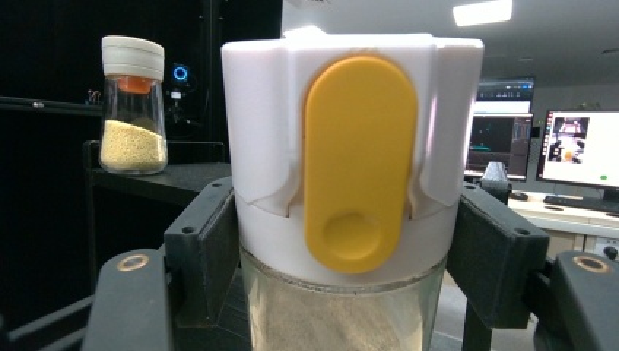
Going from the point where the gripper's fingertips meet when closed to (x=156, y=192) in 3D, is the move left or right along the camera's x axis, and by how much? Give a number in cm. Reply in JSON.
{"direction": "left", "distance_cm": 13.5}

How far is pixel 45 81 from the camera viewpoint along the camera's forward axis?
94.4cm

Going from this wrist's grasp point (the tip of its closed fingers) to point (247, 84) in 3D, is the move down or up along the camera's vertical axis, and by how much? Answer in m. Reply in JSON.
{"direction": "up", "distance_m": 0.024}

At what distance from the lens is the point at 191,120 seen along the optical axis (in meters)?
1.35

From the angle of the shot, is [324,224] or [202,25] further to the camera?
[202,25]

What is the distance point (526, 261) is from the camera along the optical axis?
69 millimetres

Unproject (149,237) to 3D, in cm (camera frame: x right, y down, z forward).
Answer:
(-60.9, 23.7, 120.8)

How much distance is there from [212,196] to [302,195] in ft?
0.11

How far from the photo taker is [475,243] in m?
0.08

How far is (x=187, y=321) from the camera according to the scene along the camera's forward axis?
0.239 ft

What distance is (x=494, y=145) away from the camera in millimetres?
1674

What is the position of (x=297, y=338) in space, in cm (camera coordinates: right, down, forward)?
(-0.3, 4.0, 7.8)

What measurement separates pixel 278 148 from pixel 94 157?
1.102 feet

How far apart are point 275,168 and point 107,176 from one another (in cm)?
30.3

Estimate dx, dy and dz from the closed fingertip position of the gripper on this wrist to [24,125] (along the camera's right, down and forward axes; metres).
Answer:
(-0.826, -0.151, 0.791)

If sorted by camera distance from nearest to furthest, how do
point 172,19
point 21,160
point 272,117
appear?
point 272,117 → point 21,160 → point 172,19

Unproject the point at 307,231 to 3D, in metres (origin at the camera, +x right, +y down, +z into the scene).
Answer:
(0.000, 0.011, 0.064)

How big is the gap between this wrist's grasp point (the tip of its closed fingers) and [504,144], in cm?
186.6

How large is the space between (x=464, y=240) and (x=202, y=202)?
0.07 m

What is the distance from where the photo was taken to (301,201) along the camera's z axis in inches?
2.58

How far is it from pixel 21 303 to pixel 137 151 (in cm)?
104.6

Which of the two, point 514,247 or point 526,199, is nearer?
point 514,247

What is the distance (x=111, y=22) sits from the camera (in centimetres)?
108.2

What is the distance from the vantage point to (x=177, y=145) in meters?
1.36

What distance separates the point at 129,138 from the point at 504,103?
5430mm

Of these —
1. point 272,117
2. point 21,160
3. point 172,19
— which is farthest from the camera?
point 172,19

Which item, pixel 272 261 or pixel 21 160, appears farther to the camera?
pixel 21 160
